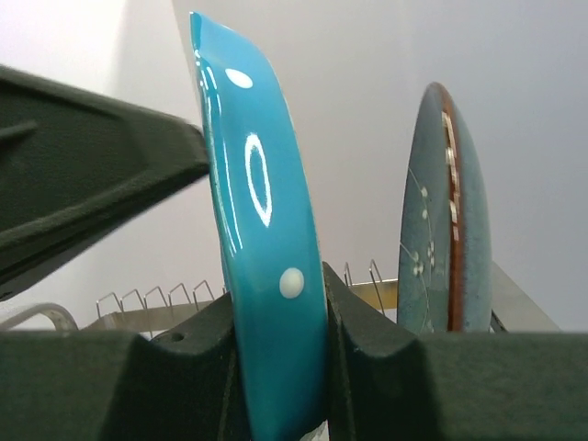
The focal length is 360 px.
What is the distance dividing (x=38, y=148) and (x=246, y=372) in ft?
0.208

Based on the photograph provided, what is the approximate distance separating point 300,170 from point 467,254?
56 mm

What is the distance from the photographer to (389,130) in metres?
0.406

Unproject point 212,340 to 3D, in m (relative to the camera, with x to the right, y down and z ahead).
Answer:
(-0.016, 0.023, 0.073)

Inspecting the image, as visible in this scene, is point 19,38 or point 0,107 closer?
point 0,107

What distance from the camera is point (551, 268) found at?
0.331 meters

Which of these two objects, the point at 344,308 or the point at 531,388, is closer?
the point at 531,388

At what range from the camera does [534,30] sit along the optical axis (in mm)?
295

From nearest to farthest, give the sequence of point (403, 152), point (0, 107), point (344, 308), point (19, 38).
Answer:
point (0, 107), point (344, 308), point (403, 152), point (19, 38)

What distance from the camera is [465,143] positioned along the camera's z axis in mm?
128

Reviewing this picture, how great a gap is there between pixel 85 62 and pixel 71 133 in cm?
54.4

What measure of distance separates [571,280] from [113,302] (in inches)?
22.05

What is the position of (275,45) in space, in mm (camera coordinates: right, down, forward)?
(-25, -239, 478)

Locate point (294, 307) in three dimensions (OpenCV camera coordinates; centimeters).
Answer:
(0.0, 1.9, 8.4)

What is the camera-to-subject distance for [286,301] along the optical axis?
0.083 meters

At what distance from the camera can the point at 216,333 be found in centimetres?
7.8

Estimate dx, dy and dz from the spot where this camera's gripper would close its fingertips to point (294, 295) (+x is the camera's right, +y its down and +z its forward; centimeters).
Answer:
(0.1, -0.3, -6.6)

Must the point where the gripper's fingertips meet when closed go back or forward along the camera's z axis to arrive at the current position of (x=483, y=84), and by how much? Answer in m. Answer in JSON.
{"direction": "forward", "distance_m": 0.180}

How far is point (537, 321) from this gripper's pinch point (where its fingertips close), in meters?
0.106

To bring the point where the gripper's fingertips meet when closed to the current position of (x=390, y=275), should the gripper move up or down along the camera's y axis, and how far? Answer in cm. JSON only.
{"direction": "down", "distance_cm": 4.4}

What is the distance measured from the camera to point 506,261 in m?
0.356

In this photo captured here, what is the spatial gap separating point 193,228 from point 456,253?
560mm

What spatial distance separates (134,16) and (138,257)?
374 mm

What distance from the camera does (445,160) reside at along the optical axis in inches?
4.77

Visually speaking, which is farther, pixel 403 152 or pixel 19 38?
pixel 19 38

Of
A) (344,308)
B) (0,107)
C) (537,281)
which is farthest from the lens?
(537,281)

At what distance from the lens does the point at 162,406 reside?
0.044 m
